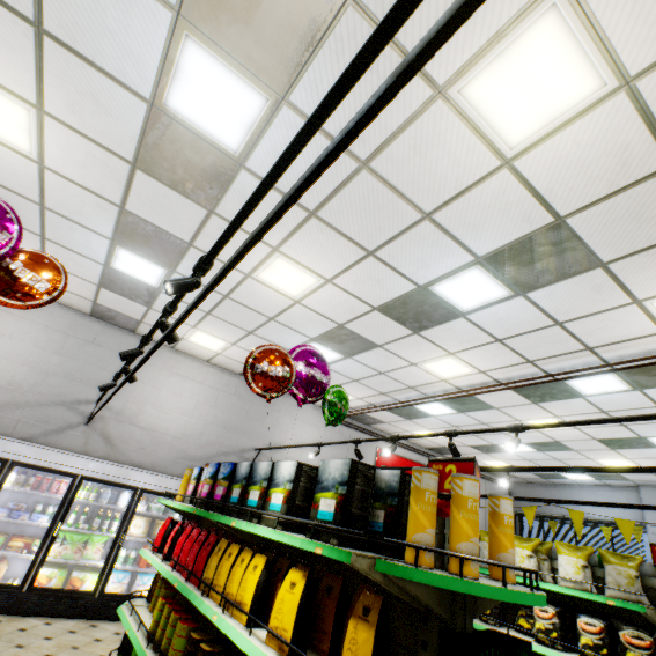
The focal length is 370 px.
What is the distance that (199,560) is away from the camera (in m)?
3.41

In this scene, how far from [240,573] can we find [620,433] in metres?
8.89

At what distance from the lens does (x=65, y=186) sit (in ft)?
15.0

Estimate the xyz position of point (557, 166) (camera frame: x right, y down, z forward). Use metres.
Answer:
(1.94, -1.37, 3.09)

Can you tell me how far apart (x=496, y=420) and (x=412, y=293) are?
219 inches

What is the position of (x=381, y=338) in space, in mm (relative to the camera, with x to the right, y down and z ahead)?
(930, 181, 6407)

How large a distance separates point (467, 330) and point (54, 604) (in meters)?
7.76

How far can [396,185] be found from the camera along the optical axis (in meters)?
3.59

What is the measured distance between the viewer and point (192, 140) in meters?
3.61

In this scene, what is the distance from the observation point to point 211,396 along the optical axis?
913 centimetres

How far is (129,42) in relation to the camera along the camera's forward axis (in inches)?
115

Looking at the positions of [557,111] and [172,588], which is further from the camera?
[172,588]

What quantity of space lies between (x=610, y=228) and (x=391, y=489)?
3293 millimetres

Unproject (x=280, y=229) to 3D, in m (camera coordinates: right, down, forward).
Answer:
(-0.57, -1.19, 4.48)

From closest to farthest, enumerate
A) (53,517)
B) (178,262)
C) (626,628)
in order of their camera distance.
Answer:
(626,628)
(178,262)
(53,517)

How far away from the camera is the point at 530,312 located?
493cm

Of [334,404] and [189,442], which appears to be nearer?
[334,404]

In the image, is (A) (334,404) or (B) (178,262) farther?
(B) (178,262)

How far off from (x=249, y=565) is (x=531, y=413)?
290 inches

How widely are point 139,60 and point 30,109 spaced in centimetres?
152

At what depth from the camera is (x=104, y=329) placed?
8.22 meters

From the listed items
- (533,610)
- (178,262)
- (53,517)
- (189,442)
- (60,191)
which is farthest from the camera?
(189,442)

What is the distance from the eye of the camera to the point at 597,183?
3.15 meters
